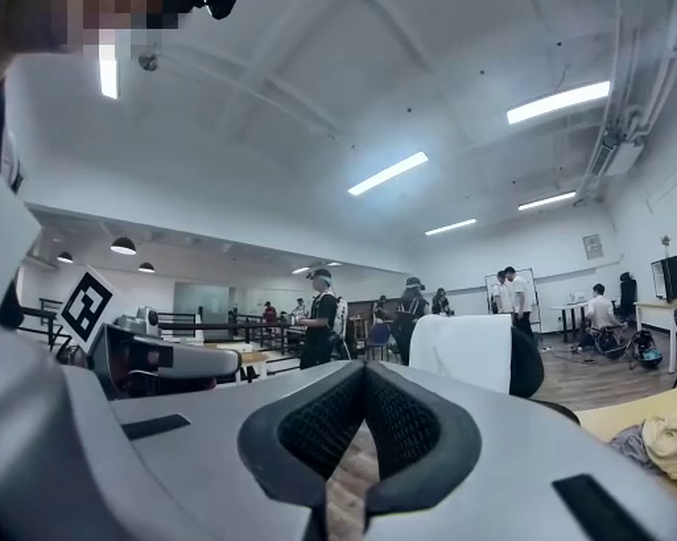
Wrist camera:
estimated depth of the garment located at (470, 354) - 1 ft
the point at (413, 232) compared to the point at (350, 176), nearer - The point at (350, 176)
